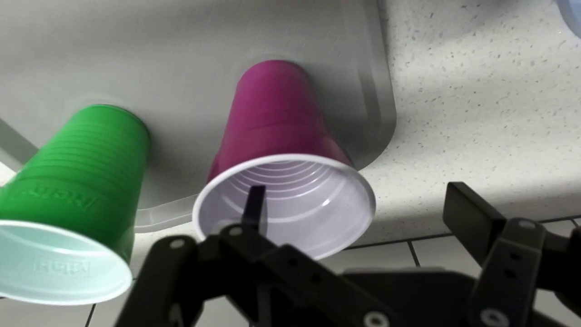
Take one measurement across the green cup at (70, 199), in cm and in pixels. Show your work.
Real size ~ 13.2 cm
Edges: (57, 304), (82, 110)
Size in pixels = sqrt((82 - 57)**2 + (304 - 110)**2) = 196 px
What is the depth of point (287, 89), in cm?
20.0
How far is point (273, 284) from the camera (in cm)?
8.9
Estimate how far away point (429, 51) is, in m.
0.245
